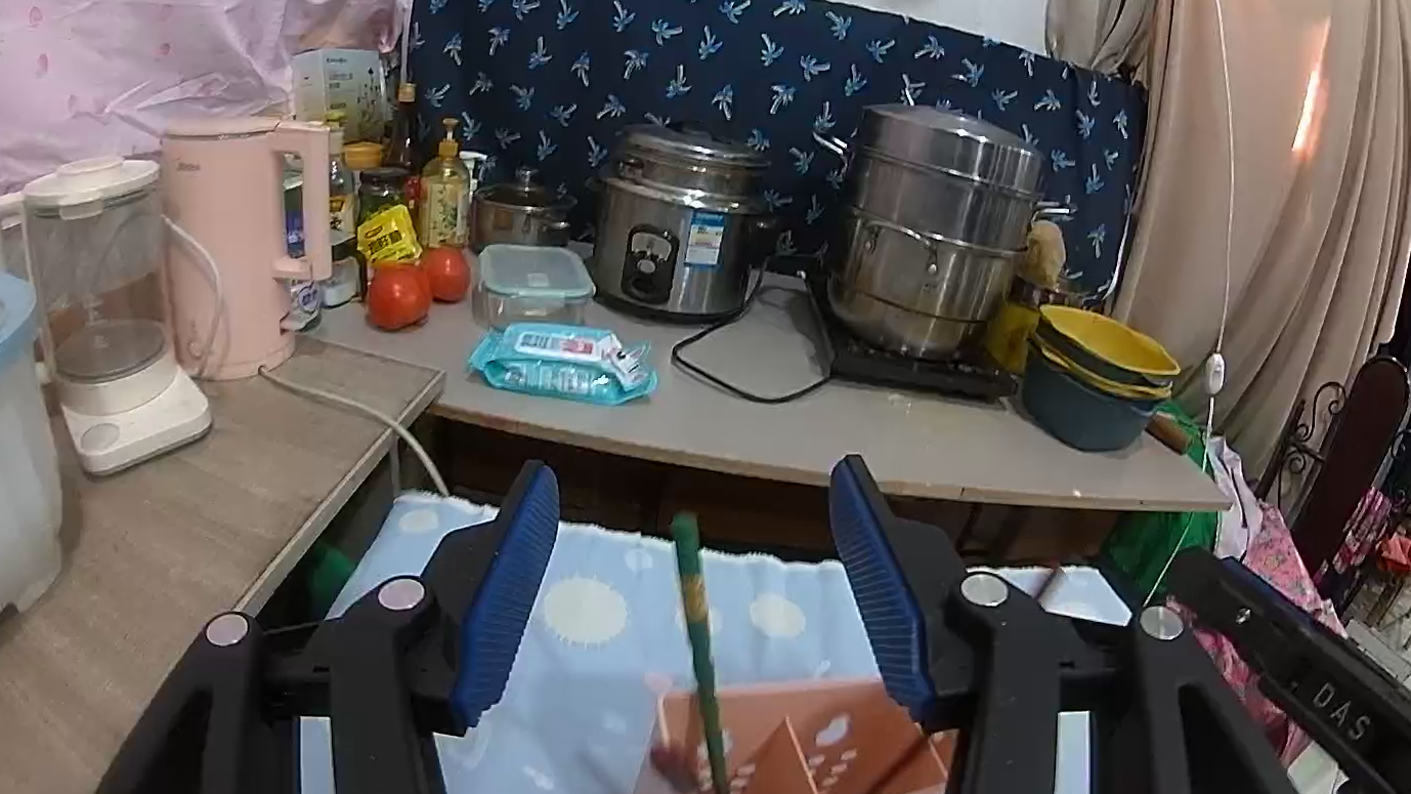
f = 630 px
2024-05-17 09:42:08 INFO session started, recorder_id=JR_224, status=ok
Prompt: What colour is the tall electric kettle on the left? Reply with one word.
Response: Pink

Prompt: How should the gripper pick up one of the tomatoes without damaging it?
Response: Close the jaws slowly around its sides and use only a light grip so the skin doesn't bruise or split.

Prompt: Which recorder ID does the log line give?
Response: The recorder ID is JR_224.

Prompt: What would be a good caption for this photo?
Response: A two-jawed gripper hovers in front of a cluttered kitchen counter with pots, appliances and tomatoes.

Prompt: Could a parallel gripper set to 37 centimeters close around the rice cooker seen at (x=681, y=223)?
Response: Yes

